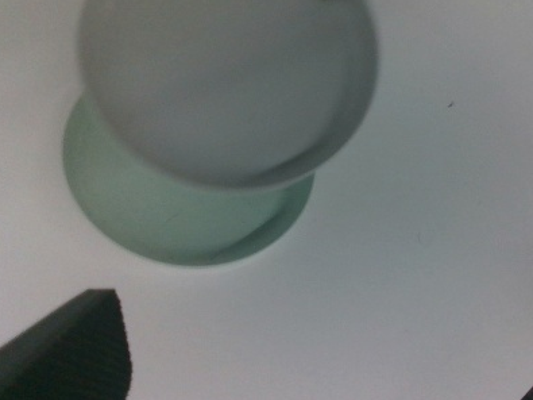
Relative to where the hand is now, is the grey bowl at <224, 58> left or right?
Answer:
Left.
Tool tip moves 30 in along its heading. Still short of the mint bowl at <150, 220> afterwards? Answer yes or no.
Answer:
No.
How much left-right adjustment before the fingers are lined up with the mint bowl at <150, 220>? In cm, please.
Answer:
Left 14.2 cm.
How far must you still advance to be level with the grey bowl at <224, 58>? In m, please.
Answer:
Roughly 0.293 m.
